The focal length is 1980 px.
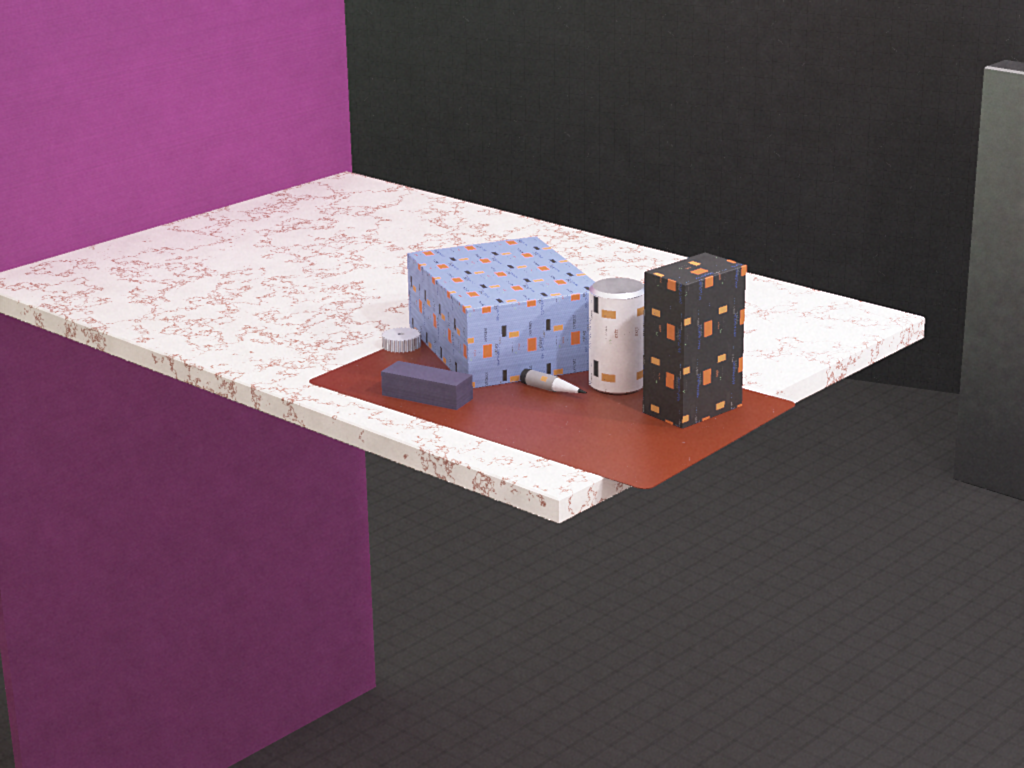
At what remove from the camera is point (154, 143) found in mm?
2835

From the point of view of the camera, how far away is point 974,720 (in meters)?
3.36

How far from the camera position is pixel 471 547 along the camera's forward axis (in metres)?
4.00

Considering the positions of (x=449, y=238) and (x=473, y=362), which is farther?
(x=449, y=238)

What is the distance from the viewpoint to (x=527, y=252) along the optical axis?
242.4cm

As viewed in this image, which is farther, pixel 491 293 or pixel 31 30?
pixel 31 30

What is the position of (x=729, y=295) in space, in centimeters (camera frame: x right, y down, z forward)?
(23.6, -9.6, 214.7)

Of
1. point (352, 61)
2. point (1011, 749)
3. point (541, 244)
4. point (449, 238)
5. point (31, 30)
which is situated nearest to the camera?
point (541, 244)

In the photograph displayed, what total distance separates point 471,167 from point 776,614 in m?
1.74

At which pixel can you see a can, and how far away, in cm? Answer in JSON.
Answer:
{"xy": [616, 335], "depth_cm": 221.8}

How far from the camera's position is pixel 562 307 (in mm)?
2279

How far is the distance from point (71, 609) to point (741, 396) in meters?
1.20

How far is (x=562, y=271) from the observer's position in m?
2.35

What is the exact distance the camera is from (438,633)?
3.67 metres

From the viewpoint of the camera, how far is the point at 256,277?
2657 mm

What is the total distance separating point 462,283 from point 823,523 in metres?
1.93

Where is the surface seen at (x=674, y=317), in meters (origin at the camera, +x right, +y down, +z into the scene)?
(0.174, -0.071, 2.120)

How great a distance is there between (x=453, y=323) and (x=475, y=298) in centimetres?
4.4
